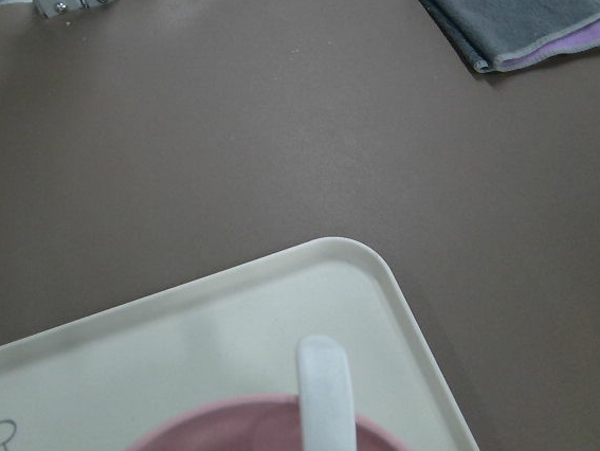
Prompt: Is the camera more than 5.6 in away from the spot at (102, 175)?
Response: yes

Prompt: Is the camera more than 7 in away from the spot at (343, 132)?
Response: yes

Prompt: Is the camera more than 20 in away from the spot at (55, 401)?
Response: no

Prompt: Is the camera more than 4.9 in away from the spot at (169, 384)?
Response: yes

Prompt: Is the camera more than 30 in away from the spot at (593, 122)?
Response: no

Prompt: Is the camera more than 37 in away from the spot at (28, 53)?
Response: no

